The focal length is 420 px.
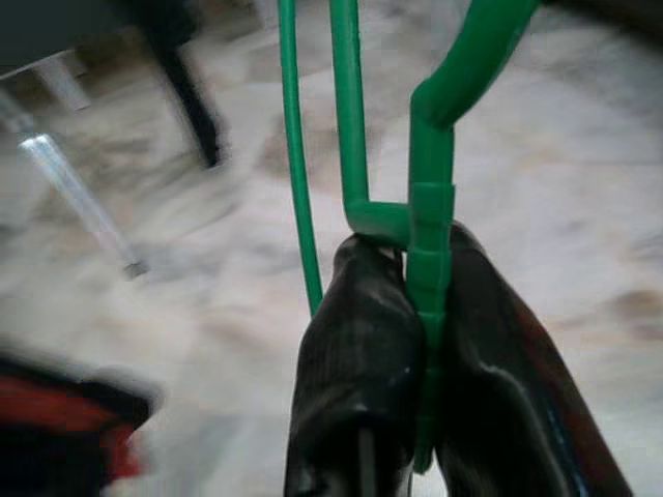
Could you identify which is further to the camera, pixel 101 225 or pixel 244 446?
pixel 101 225

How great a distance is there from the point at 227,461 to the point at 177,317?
28.3cm

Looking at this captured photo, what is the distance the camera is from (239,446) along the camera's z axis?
0.740 meters

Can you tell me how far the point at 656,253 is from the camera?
0.775 meters

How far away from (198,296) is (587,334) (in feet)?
2.436

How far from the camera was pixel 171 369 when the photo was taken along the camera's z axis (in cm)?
78.6

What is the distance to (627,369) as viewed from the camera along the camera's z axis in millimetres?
744

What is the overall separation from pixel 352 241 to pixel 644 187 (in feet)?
3.166

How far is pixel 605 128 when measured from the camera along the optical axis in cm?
88.9

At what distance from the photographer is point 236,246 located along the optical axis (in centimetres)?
88.8

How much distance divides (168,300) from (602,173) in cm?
91.8

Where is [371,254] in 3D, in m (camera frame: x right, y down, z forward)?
(0.007, 0.001, 0.071)

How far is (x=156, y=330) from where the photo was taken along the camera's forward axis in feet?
2.691

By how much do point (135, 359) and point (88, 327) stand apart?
13.6cm

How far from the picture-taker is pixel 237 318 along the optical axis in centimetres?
81.0

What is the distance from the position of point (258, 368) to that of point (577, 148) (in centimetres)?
79.0

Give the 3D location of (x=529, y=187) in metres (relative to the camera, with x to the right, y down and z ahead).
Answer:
(0.402, -0.121, 0.851)

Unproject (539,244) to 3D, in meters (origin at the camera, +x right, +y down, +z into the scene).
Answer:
(0.396, -0.004, 0.800)

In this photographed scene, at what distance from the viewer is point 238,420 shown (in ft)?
2.460
